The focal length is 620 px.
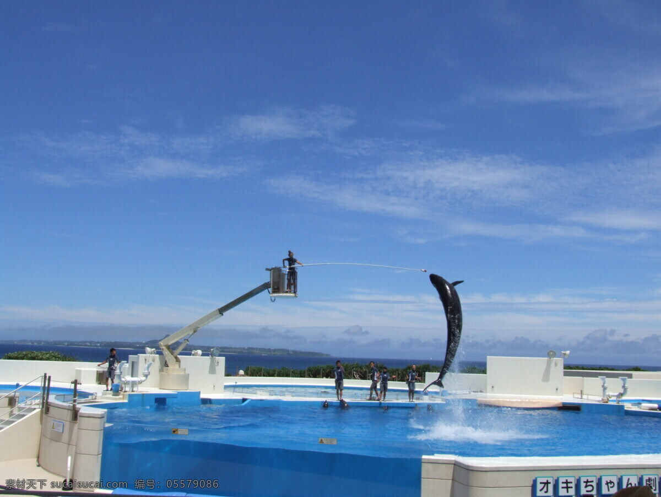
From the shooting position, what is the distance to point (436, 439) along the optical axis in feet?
34.4

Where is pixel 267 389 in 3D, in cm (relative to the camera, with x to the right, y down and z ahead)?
(-198, 448, 1970)

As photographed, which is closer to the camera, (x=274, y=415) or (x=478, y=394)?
(x=274, y=415)

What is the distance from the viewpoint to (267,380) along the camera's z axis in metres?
23.0

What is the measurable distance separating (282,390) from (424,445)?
1282cm

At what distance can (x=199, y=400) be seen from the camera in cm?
1689

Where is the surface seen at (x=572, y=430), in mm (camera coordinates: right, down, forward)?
(5700, 4283, 14672)

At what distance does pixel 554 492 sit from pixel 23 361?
17.3 m

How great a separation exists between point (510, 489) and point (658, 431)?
31.8 feet

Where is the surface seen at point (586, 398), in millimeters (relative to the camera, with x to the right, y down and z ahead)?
(8397, 4898, 20359)

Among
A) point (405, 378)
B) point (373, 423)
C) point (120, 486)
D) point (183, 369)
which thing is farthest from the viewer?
point (405, 378)

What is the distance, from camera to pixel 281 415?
1527cm

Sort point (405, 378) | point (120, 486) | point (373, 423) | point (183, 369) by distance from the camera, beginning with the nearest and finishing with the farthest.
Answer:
point (120, 486), point (373, 423), point (183, 369), point (405, 378)

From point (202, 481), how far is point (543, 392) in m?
15.0

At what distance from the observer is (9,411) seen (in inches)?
435

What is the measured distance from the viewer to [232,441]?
855cm

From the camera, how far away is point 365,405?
57.3 feet

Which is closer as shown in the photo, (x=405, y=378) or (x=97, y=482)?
(x=97, y=482)

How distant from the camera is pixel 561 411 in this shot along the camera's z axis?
1830 cm

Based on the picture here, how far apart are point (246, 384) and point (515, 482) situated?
52.5 feet

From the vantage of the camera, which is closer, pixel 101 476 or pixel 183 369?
pixel 101 476

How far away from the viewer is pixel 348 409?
16828mm

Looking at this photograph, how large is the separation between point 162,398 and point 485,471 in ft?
36.3
